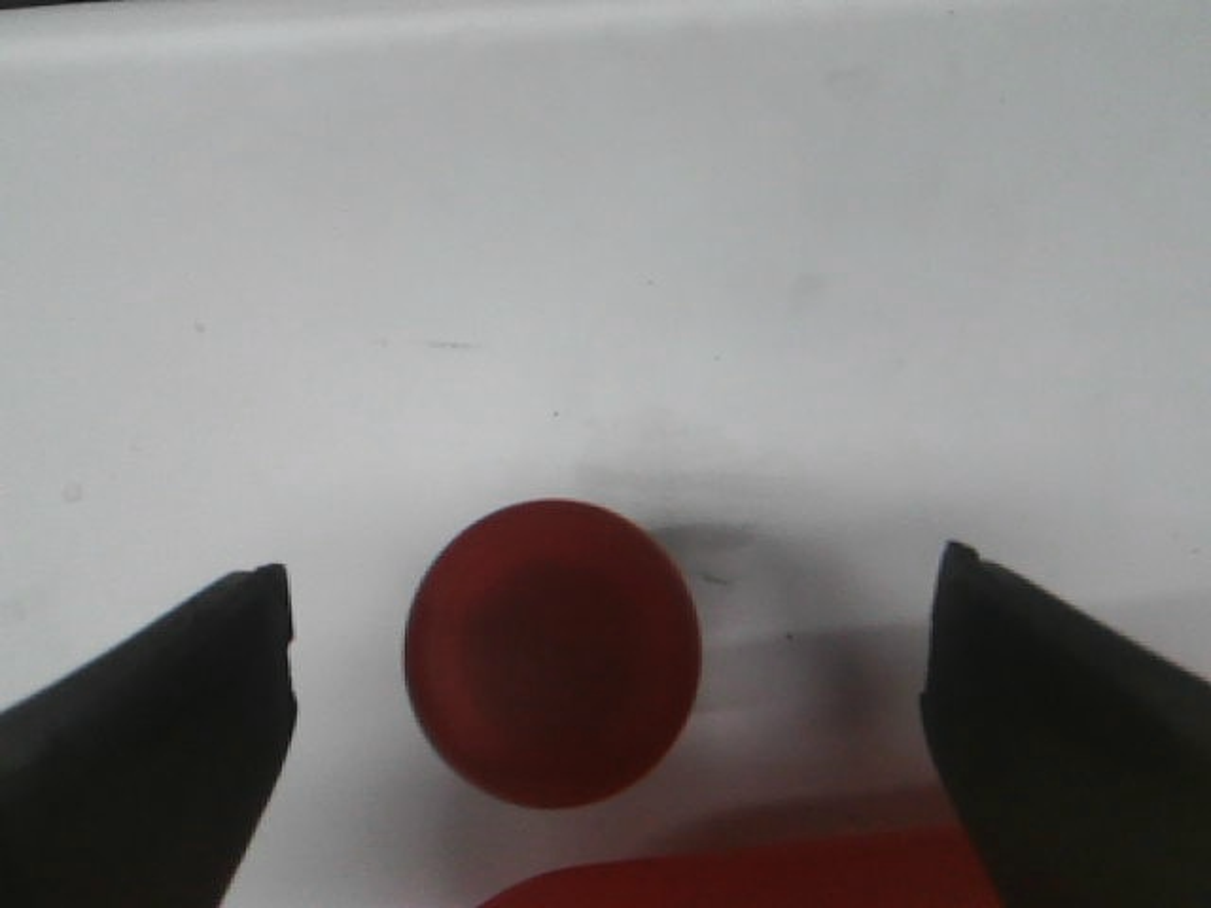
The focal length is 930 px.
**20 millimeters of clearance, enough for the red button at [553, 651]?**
No

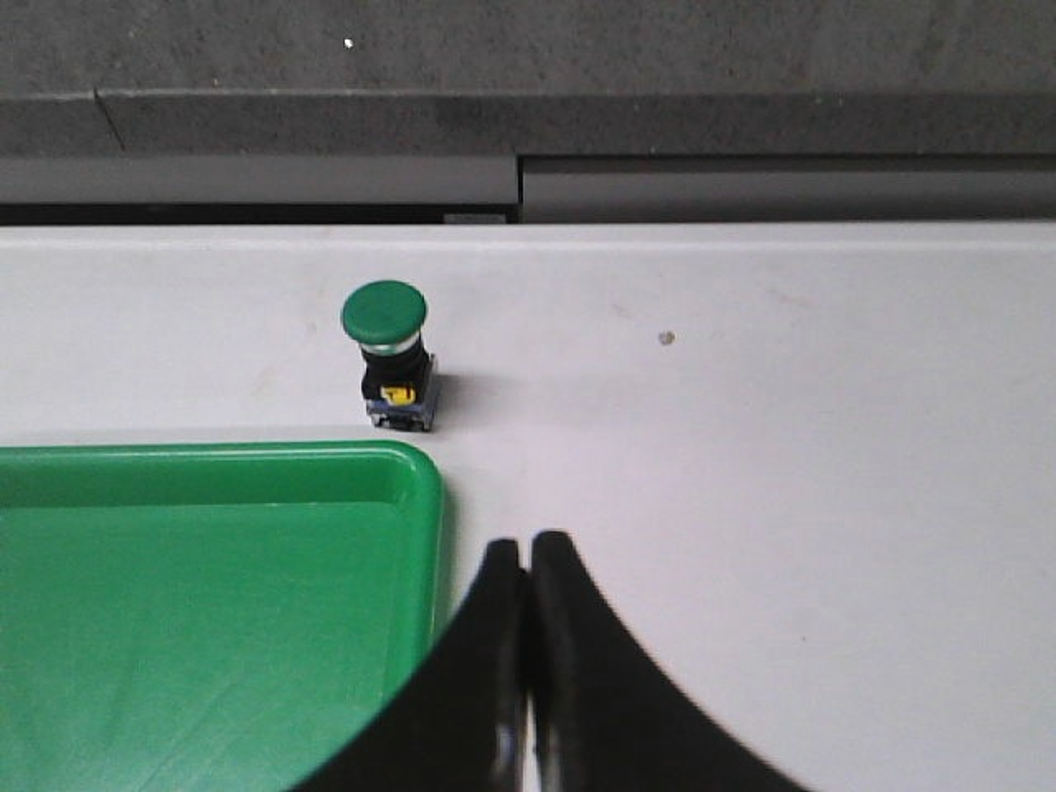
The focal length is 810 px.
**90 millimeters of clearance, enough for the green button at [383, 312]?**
Yes

